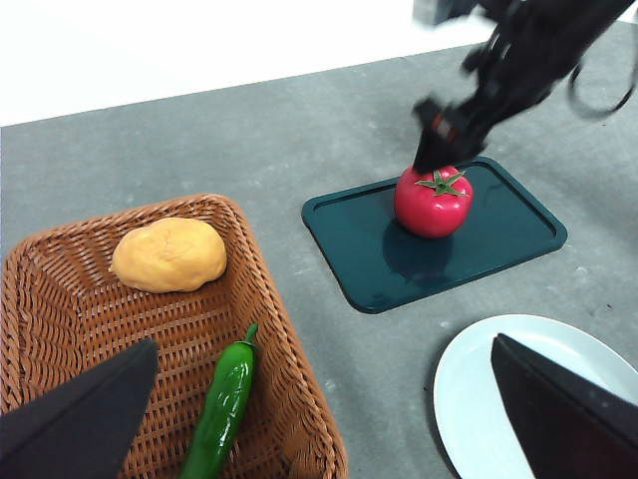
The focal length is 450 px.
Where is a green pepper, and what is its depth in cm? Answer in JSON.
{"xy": [226, 396], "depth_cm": 33.1}
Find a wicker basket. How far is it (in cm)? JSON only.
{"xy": [70, 314], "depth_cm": 40.2}
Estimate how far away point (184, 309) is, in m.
0.42
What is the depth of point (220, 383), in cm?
33.7
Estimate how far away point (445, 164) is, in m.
0.43
